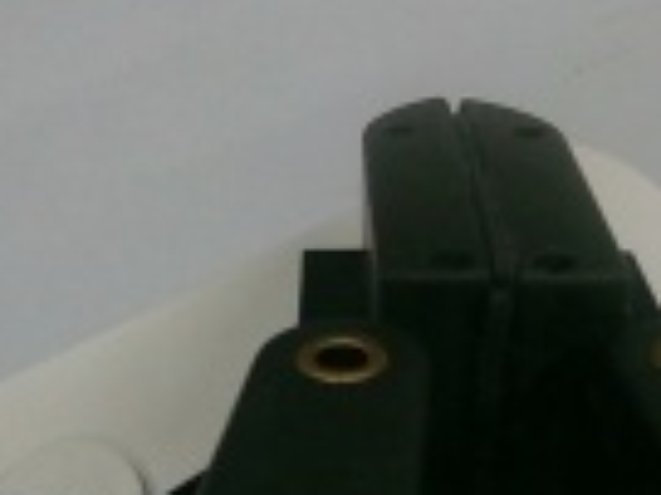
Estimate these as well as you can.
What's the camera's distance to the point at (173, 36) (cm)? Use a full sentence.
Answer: The depth of the point at (173, 36) is 18.0 centimeters.
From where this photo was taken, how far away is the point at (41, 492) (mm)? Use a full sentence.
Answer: The depth of the point at (41, 492) is 101 millimeters.
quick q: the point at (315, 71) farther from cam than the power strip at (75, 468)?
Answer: yes
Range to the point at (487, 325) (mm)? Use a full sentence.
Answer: The z-distance from the camera to the point at (487, 325) is 77 millimeters.
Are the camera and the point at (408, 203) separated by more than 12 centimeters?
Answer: no
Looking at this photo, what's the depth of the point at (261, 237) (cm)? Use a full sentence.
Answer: The point at (261, 237) appears at a camera distance of 15.6 centimeters.
